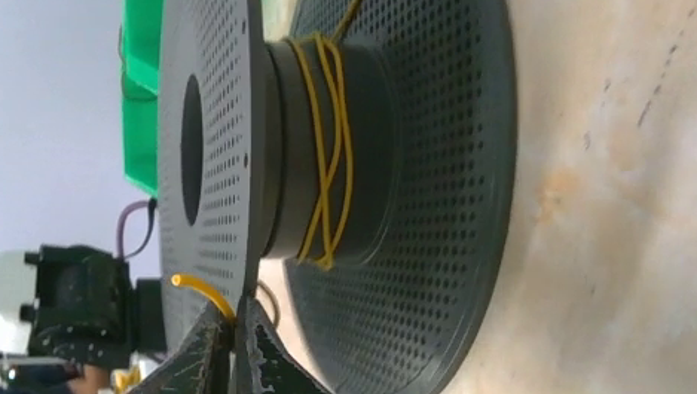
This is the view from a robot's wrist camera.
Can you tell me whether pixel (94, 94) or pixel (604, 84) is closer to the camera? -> Pixel (604, 84).
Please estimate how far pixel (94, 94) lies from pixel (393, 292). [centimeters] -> 60.8 cm.
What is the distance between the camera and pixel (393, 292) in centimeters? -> 21.5 cm.
